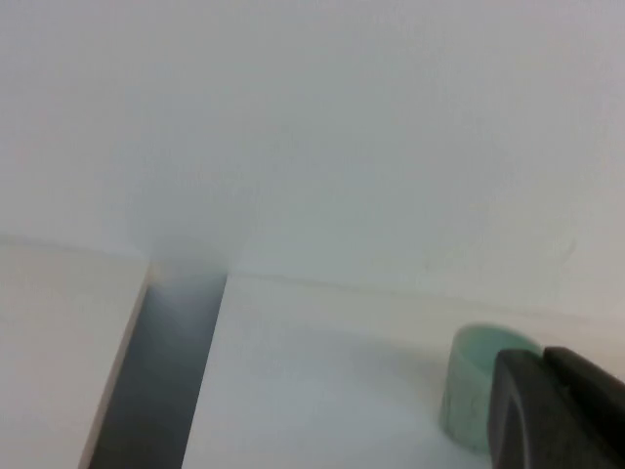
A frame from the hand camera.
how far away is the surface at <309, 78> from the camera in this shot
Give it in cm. 57.0
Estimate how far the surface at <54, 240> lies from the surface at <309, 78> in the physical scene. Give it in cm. 34.1
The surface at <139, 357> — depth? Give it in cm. 74.2
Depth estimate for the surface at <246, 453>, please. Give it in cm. 45.4
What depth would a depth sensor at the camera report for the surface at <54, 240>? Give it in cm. 66.8
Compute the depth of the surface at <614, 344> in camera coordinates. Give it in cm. 70.1
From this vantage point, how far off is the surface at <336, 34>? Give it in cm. 54.9
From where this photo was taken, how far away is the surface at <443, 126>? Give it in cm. 59.3
